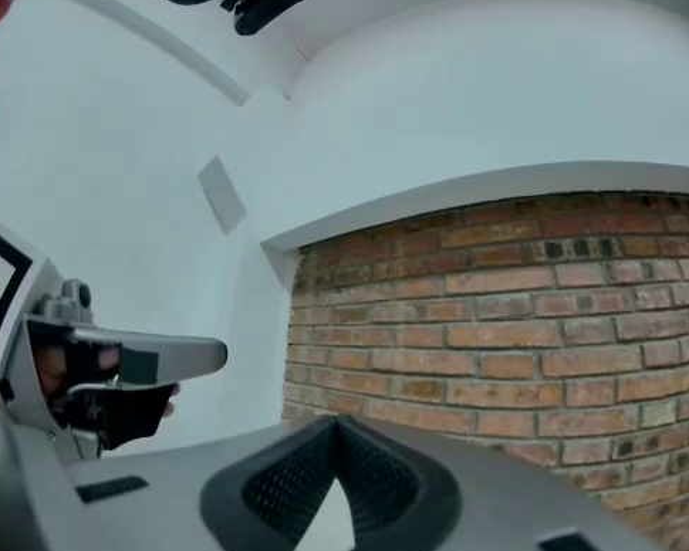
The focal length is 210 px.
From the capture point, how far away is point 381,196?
1.491 feet

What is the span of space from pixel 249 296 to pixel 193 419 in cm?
41.3

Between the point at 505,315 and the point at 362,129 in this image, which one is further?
the point at 362,129

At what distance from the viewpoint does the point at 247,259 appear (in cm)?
61.7

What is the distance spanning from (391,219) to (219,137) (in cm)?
71.2

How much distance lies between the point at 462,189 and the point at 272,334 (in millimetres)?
631

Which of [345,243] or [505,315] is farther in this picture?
[345,243]

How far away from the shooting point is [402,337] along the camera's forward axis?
1.551ft

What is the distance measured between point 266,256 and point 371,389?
0.51 metres

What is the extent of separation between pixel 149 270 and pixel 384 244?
666 mm

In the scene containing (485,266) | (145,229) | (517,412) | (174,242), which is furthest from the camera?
(174,242)

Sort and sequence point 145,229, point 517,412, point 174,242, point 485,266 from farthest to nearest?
point 174,242
point 145,229
point 485,266
point 517,412

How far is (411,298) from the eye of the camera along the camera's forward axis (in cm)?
49.8

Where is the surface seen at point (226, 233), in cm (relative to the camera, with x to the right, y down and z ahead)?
(-41.6, -15.8, 70.3)

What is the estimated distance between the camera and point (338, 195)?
526 millimetres

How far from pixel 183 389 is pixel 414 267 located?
73.1 centimetres

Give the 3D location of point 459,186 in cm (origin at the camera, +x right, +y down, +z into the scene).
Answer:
(22.9, -18.2, 39.6)

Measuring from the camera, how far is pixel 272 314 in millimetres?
644

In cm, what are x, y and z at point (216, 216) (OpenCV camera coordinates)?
(-44.9, -22.1, 68.8)

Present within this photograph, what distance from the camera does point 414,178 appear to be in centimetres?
42.5

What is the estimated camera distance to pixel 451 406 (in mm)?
360

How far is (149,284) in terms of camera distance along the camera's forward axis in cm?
46.8

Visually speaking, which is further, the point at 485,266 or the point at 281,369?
the point at 281,369
